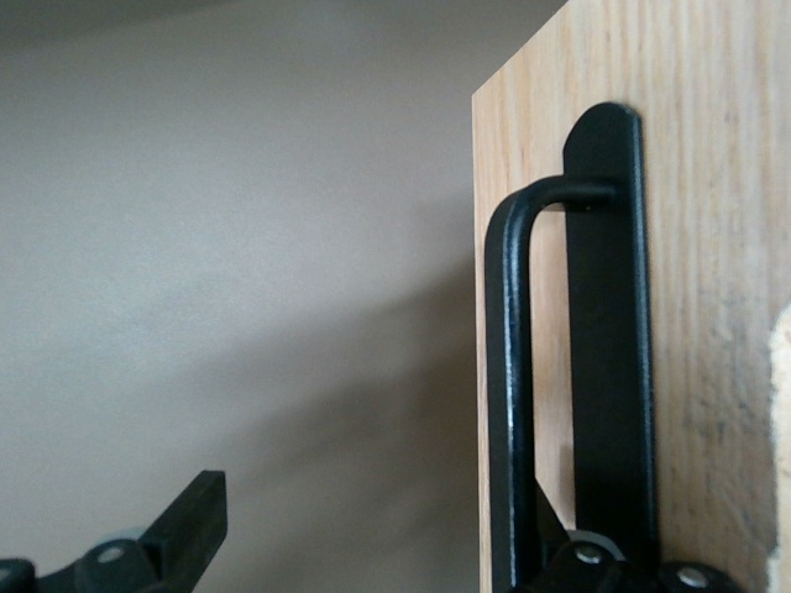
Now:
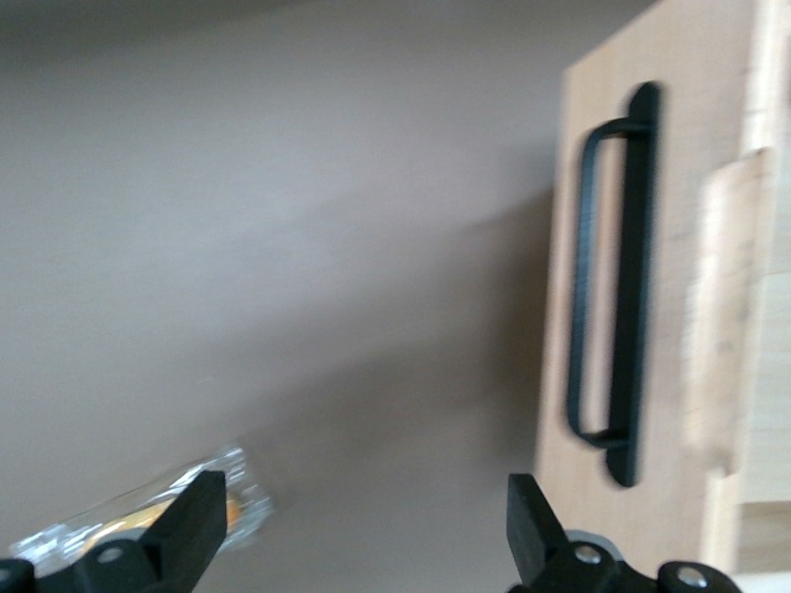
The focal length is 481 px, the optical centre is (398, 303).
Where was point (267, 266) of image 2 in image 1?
[108, 388]
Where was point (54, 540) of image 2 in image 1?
out of view
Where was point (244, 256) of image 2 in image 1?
[72, 377]
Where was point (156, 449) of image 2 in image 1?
out of view
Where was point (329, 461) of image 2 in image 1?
out of view
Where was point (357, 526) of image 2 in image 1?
out of view
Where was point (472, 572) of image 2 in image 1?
out of view
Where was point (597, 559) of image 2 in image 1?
on the gripper
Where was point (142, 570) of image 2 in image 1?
on the gripper
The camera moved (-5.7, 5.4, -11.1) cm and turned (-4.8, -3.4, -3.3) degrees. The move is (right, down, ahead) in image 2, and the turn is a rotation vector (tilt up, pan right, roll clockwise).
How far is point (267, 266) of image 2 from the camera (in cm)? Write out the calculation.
Match in image 1: (108, 388)
Lens distortion: small
Corrected for the turn = (108, 388) rotated by (4.8, 3.4, 3.3) degrees = (145, 330)
Shift in x = 145 - 267 = -122 px
Pixels from centre = 145 - 398 = -253 px
Depth = (focal length * move right - pixels from centre * move ahead) / shift = (481 * (-5.7) - (-253) * (-11.1)) / (-122) = (-2741.7 - 2808.3) / (-122) = -5550 / (-122) = 45.5 cm
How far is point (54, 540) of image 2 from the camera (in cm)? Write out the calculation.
Match in image 1: out of view, so can't triangulate
Depth by eye ~ 42.6 cm
